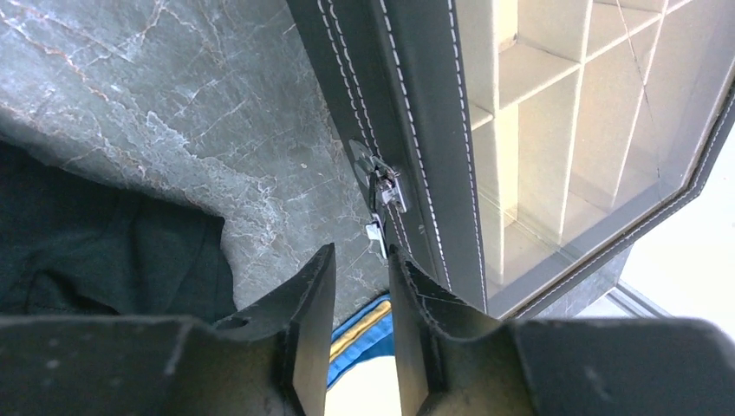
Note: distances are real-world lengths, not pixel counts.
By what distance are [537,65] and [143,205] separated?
207 millimetres

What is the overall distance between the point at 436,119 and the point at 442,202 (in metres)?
0.039

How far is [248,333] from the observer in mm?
66

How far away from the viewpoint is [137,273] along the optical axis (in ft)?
0.535

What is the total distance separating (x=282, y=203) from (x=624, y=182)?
26.8 centimetres

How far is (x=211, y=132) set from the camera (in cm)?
17.3

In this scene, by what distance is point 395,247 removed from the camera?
5.50 inches

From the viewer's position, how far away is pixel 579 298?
0.549m

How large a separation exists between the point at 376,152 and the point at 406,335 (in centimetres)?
9.1

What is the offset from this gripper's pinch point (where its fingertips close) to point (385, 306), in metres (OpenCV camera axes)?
(0.017, 0.060, 0.146)

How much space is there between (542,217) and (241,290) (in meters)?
0.227

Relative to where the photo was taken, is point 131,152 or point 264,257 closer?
point 131,152

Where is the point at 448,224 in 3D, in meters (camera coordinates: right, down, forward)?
(0.036, 0.007, 0.163)

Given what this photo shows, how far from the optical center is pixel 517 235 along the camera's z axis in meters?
0.305

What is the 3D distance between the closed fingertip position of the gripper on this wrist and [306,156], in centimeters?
7.7

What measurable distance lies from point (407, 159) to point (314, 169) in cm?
8.7

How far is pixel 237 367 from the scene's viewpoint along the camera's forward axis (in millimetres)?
45

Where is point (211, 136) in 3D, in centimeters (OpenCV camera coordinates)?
(-7.2, -3.4, 17.4)

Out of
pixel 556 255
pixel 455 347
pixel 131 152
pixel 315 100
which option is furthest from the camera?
pixel 556 255

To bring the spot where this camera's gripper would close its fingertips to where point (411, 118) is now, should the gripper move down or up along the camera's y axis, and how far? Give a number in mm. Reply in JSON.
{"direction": "up", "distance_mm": 47}

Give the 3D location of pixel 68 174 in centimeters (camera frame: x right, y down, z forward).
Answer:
(-11.6, -1.4, 14.5)

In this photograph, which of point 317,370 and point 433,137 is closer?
point 317,370

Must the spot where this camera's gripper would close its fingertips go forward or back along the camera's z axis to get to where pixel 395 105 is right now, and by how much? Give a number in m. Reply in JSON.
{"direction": "back", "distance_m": 0.029}

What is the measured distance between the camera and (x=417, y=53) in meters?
0.110

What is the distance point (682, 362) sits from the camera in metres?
0.032

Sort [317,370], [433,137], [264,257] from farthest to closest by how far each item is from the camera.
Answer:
[264,257] → [433,137] → [317,370]
